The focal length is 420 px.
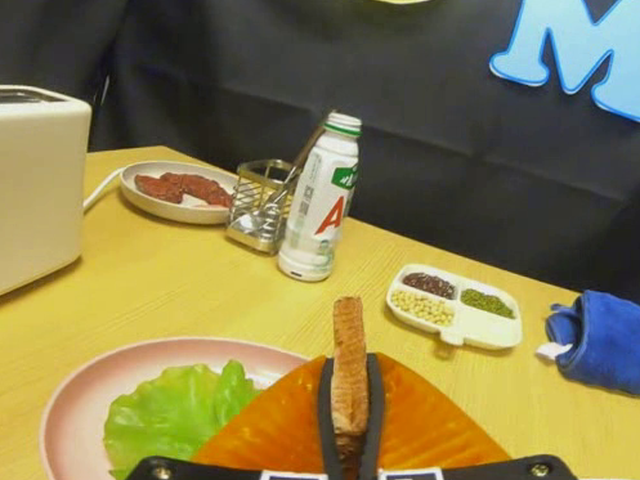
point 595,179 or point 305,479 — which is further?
point 595,179

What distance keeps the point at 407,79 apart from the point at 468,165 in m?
0.202

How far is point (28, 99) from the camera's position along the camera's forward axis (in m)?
0.236

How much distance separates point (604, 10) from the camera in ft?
1.611

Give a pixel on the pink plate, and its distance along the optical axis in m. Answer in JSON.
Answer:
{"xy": [79, 416], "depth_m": 0.188}

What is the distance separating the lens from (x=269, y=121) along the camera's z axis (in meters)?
0.751

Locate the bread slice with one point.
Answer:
(349, 345)

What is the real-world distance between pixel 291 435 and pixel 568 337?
1.394 feet

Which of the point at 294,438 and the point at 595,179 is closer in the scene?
the point at 294,438

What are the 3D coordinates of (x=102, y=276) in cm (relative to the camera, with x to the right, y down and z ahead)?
(-20.5, 4.5, 35.2)

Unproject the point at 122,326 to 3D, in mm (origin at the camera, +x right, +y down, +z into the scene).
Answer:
(-158, 84, 301)

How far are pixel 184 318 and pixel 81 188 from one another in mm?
155

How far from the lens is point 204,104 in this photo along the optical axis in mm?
781

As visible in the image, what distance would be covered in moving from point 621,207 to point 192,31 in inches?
36.92

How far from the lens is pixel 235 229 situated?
490 millimetres

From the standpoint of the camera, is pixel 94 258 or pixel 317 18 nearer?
pixel 94 258

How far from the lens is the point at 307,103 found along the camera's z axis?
2.359ft

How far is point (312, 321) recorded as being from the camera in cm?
38.9

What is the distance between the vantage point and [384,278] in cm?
50.8

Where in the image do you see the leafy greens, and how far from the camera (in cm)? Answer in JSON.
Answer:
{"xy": [175, 416], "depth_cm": 21.3}
